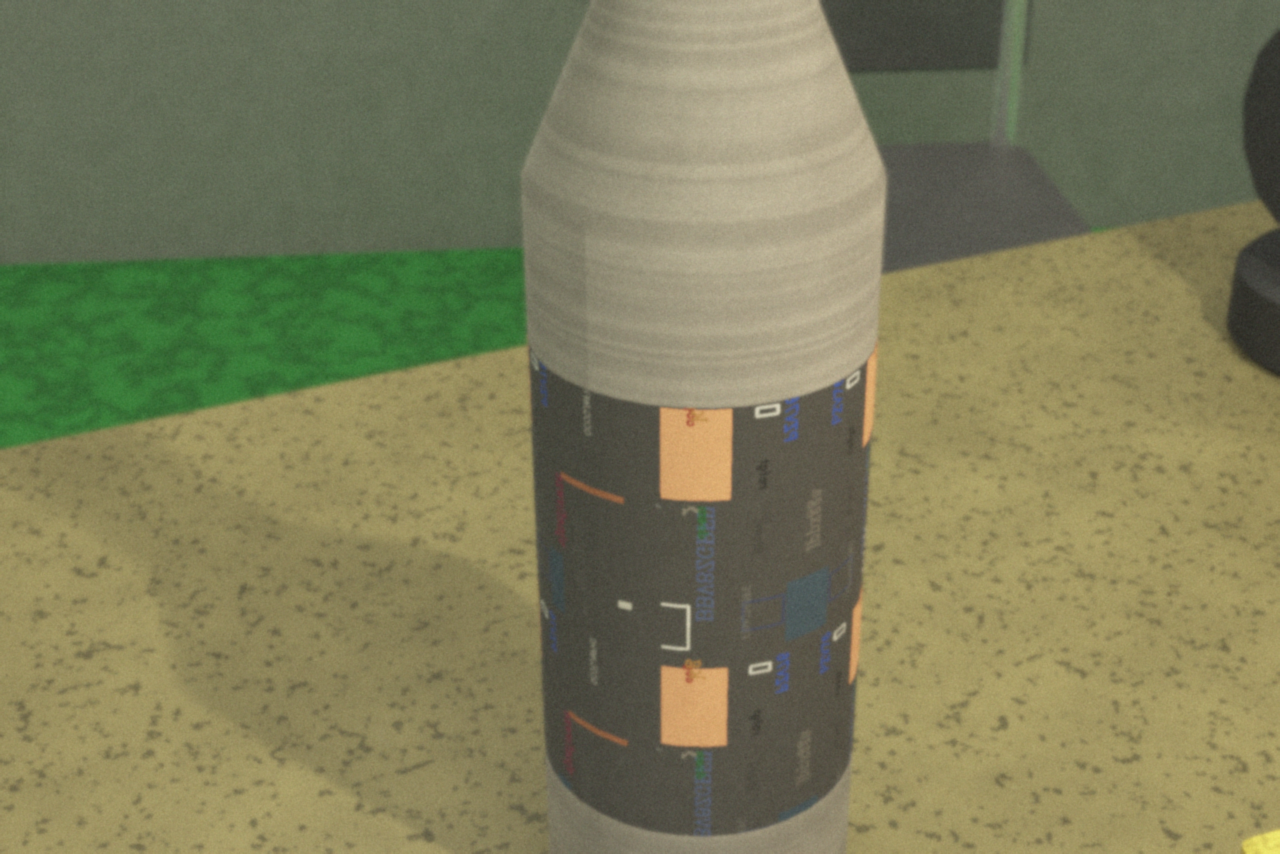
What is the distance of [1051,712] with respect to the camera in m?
0.506

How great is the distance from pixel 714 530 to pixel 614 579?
0.026 metres

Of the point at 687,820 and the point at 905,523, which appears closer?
the point at 687,820

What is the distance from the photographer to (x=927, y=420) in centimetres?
66.6

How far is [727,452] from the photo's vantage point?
35.5cm

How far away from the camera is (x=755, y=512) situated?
0.363 meters

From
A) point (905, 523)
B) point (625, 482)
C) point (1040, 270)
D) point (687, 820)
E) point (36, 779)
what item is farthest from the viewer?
point (1040, 270)

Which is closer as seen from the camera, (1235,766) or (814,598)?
(814,598)

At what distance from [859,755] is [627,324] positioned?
0.634 feet

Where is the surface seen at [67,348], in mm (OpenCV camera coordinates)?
(-874, -120, 2684)

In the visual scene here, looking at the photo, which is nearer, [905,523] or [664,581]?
[664,581]

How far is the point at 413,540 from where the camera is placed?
0.593 metres

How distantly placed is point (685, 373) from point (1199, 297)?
482mm

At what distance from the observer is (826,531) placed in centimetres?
37.6

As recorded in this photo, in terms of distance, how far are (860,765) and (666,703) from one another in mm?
120

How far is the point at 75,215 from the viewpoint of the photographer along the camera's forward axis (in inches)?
116.13

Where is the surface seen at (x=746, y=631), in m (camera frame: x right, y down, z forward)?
(0.023, 0.044, 0.376)

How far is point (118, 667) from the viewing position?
0.530 metres

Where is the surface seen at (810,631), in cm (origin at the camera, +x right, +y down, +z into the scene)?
(3.7, 4.5, 38.5)

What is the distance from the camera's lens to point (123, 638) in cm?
54.3

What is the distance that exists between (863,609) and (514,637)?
11.0 centimetres

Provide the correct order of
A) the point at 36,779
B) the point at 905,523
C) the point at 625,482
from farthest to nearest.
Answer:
the point at 905,523 → the point at 36,779 → the point at 625,482

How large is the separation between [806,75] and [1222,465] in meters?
0.355
